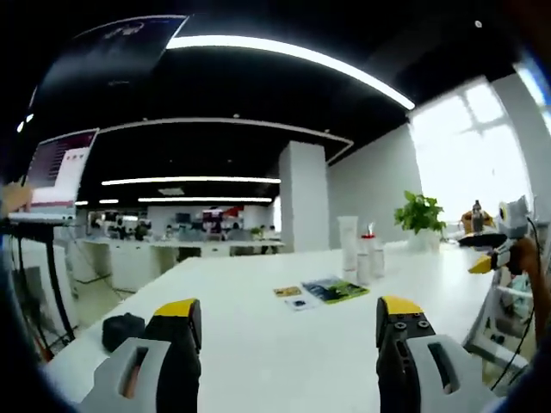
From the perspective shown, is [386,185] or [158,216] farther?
[158,216]

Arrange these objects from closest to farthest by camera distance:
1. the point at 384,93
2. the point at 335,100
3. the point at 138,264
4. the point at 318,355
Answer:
the point at 318,355 < the point at 384,93 < the point at 138,264 < the point at 335,100

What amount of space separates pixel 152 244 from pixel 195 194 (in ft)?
9.342

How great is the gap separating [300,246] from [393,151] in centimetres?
223.9

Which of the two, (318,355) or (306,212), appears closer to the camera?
(318,355)

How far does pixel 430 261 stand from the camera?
54.5 cm

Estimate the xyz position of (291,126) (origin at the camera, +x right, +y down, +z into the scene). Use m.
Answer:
(0.117, -1.531, 2.802)

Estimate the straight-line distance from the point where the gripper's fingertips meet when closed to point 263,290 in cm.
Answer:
34.7

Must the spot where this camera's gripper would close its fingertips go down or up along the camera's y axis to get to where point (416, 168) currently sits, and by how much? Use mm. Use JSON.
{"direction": "up", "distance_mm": 761}

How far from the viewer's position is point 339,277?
0.523m

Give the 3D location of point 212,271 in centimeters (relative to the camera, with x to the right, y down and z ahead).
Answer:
(-28.2, 21.3, 65.2)

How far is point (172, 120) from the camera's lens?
2.206 m

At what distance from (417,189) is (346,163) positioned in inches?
70.26

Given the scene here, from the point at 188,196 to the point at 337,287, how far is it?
16.501ft

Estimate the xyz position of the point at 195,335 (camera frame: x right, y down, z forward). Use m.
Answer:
(-0.050, 0.067, 0.078)

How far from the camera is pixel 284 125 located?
2.771 meters

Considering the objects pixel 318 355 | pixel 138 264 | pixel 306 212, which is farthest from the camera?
pixel 306 212

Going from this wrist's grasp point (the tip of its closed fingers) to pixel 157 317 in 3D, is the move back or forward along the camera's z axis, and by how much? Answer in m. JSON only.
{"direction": "back", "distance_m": 0.053}

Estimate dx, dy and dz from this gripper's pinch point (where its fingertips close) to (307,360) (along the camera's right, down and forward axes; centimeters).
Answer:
(2.9, 11.4, 3.5)

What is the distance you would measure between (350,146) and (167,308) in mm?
3916

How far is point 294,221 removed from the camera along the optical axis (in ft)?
10.074

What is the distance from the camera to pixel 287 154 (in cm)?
331.4

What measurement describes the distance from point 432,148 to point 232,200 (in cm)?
480.4

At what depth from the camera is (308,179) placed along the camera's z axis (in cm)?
322.1

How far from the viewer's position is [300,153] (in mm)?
3219

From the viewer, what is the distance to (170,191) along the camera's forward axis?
14.176 feet
